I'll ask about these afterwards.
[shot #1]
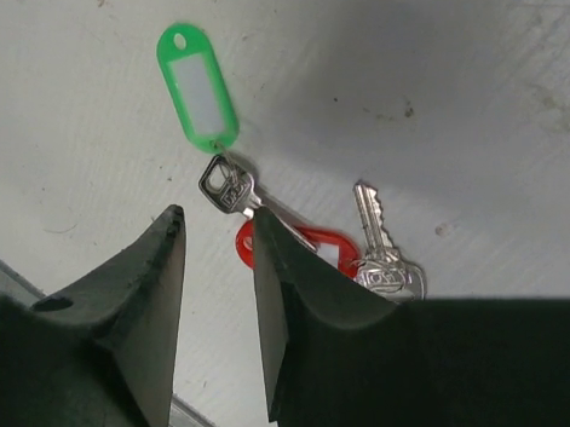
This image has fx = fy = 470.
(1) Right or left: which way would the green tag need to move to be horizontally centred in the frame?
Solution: right
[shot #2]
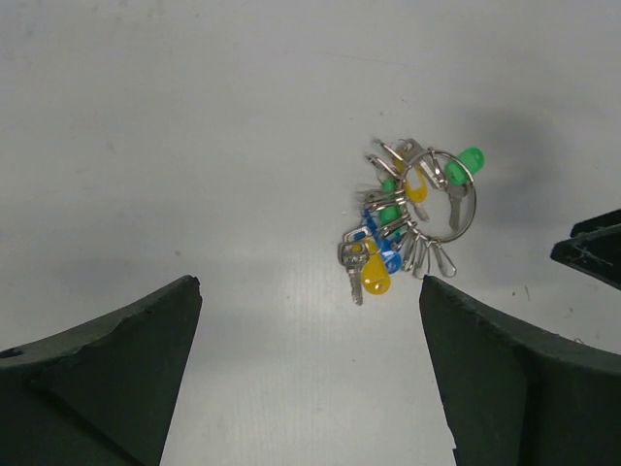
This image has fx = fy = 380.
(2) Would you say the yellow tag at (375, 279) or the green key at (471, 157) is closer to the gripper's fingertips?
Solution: yellow tag
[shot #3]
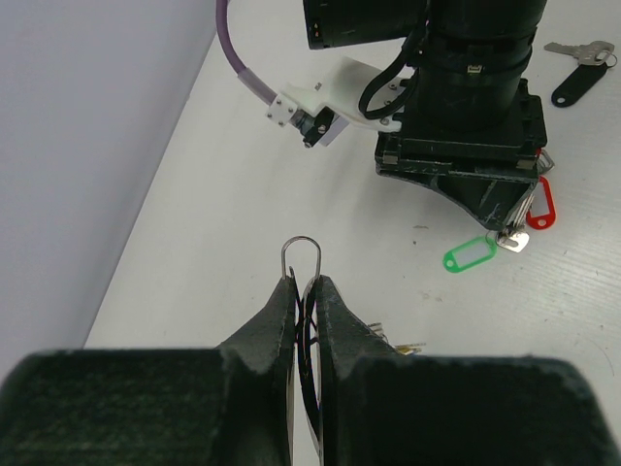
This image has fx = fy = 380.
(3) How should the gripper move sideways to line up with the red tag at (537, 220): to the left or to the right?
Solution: right
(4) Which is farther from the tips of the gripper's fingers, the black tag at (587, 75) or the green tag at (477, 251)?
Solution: black tag
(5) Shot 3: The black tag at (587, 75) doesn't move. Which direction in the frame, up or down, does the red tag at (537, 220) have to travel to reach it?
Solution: up
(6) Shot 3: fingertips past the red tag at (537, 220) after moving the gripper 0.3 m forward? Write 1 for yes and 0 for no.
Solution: 1
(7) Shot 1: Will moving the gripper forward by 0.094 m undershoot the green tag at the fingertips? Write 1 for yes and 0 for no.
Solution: 0
